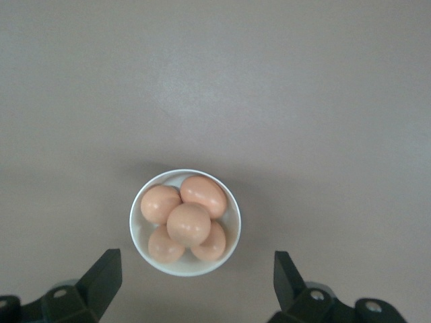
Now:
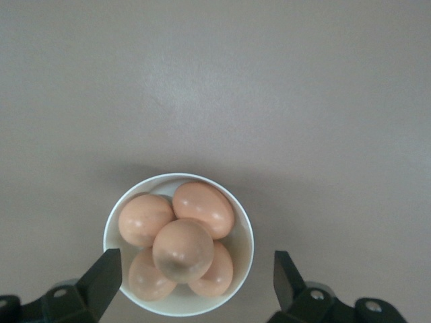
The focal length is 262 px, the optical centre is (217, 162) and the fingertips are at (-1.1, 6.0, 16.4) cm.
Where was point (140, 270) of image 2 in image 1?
[157, 240]
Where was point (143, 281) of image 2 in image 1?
[159, 249]
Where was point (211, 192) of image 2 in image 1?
[209, 184]
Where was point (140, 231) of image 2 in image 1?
[157, 212]
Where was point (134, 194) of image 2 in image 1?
[150, 185]
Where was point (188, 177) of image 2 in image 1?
[192, 172]
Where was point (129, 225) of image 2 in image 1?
[149, 207]
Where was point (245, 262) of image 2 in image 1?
[234, 236]
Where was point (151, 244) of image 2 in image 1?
[165, 221]
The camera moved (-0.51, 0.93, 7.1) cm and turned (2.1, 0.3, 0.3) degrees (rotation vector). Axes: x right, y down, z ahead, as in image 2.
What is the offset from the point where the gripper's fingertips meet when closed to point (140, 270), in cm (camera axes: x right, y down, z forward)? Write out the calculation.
In image 1: (157, 240)
Lens distortion: small
Corrected for the turn = (157, 240) rotated by (-2.1, -0.3, -0.3) degrees = (155, 251)
Shift in y = 251 − 270 = -19 px
Pixels from centre = 251 − 162 = 89 px
Depth = (focal length × move down − pixels from centre × move ahead) ÷ shift = (262 × 0.93 − 89 × 7.1) ÷ (-19) = (243.66 − 631.9) ÷ (-19) = -388.24 ÷ (-19) = 20.4 cm
Right of the camera = (x − centre x) × depth ÷ focal length = (140 − 217) × 20.4 ÷ 262 = -6.0 cm
Down from the camera = (y − centre y) × depth ÷ focal length = (270 − 162) × 20.4 ÷ 262 = 8.4 cm
From the fingertips = (right, down, depth) − fingertips = (-6.0, 8.4, 20.4) − (-1.1, 6.0, 16.4) = (-4.9, 2.4, 4.0) cm
Is that point where the fingertips would close? no
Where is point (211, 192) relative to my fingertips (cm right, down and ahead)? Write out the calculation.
In image 1: (209, 184)
Lens distortion: small
Corrected for the turn = (209, 184) rotated by (-2.1, -0.3, -0.3) degrees = (208, 194)
Shift in x = 208 − 211 = -3 px, too small to triangulate
Depth ≈ 21.3 cm
Right of the camera = (x − centre x) × depth ÷ focal length = (211 − 217) × 21.3 ÷ 262 = -0.5 cm
Down from the camera = (y − centre y) × depth ÷ focal length = (192 − 162) × 21.3 ÷ 262 = 2.4 cm
From the fingertips = (right, down, depth) − fingertips = (-0.5, 2.4, 21.3) − (-1.1, 6.0, 16.4) = (0.6, -3.6, 4.9) cm
Is that point where the fingertips would close? no
